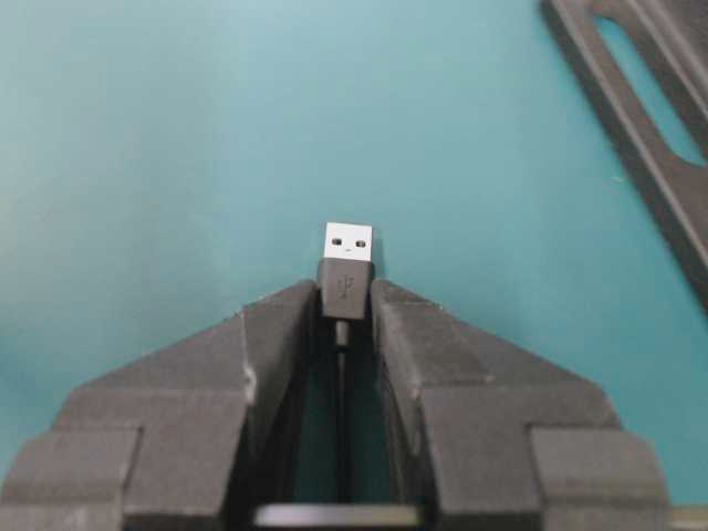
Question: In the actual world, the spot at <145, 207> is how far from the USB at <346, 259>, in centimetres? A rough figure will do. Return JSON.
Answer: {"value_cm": 5}

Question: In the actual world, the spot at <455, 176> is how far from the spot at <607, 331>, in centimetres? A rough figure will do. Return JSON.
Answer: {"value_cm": 5}

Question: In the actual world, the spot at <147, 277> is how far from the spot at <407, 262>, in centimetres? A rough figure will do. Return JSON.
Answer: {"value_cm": 6}

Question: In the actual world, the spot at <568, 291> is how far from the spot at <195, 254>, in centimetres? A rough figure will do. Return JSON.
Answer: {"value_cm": 9}

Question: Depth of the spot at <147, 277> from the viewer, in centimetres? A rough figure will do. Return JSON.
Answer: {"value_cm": 16}

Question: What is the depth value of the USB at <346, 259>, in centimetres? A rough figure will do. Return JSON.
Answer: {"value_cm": 16}

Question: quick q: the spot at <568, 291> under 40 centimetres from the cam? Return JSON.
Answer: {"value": true}

